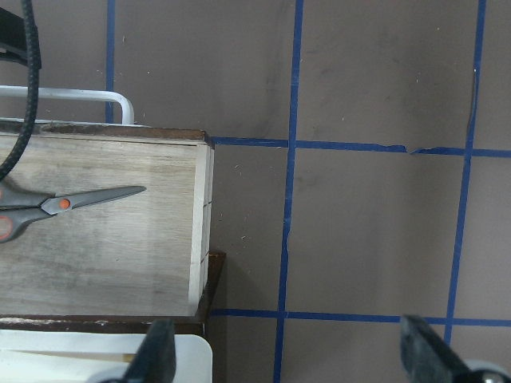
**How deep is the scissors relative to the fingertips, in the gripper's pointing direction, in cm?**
21.4 centimeters

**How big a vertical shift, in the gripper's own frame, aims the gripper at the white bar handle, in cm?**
Up 13.2 centimeters

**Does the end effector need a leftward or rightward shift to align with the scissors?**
Left

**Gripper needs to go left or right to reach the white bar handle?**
Left

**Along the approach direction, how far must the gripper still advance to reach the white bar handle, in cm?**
19.4 centimeters

